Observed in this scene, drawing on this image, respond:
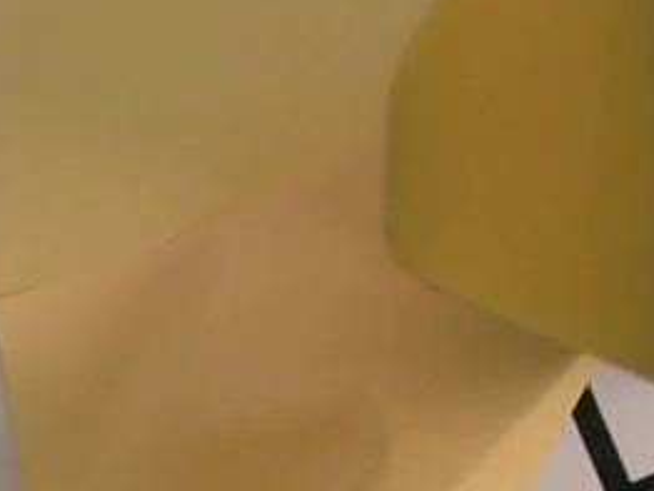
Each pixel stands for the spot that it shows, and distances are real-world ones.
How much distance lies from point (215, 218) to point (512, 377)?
0.141 ft

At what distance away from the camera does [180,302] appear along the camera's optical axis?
0.399 feet

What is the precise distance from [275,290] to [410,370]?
20 millimetres

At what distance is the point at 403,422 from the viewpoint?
0.12 m

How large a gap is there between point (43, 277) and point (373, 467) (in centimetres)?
4.7

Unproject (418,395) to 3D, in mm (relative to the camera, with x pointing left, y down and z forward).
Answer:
(-11, 19, 126)

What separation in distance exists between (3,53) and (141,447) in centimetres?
5.2

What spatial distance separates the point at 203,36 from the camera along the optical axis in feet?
0.43

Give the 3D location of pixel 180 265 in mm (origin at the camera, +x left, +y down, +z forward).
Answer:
(18, 3, 123)

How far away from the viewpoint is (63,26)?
12.6 centimetres

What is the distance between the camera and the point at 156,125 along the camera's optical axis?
0.414 ft

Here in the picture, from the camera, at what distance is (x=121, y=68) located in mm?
127

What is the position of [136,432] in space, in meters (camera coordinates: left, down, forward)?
(0.023, 0.023, 0.116)

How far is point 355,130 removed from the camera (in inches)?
5.24

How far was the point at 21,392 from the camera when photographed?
0.11 metres

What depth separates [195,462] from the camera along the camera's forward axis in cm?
11.7
